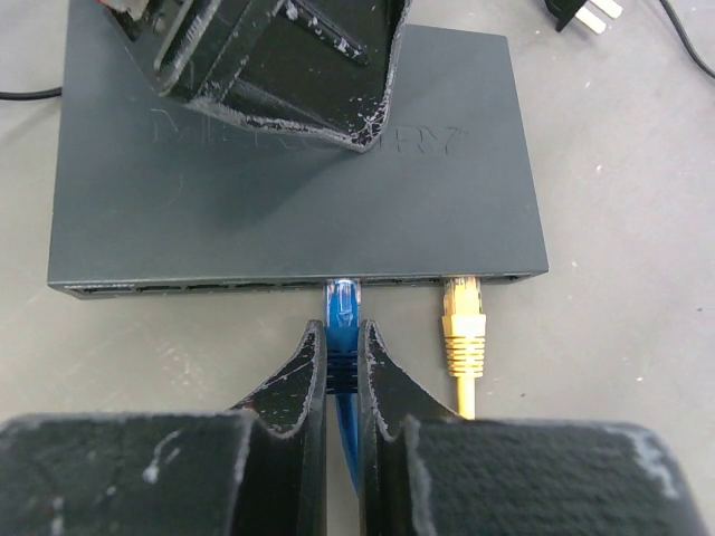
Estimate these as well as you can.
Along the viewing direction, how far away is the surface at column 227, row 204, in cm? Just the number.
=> 13.4
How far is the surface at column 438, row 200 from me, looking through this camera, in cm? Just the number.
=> 15.2
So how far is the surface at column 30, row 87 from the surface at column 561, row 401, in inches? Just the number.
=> 9.0
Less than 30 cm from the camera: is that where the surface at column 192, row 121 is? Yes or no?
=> yes
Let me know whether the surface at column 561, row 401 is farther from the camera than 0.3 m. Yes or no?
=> no
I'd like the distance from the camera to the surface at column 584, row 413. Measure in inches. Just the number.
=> 6.8
